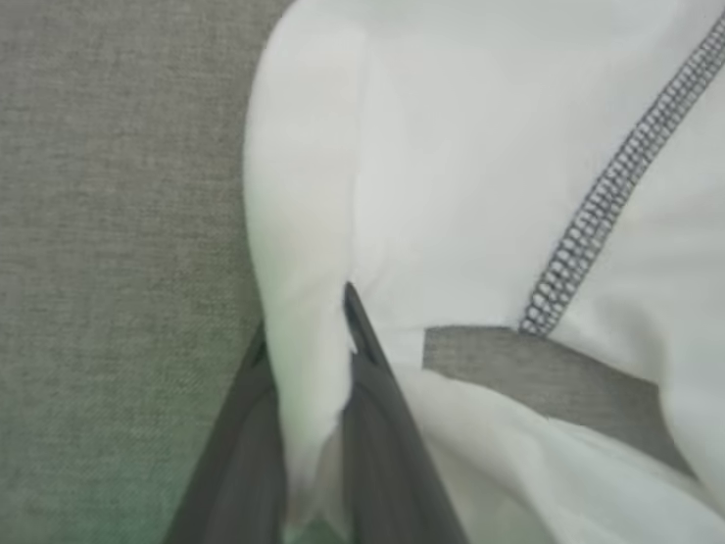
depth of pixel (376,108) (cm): 11.5
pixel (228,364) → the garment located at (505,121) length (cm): 8.9
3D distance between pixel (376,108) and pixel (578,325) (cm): 6.9
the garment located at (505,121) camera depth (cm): 12.3
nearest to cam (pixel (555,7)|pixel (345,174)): pixel (345,174)
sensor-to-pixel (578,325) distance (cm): 11.7
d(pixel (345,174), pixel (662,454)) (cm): 9.7
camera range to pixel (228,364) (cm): 10.0
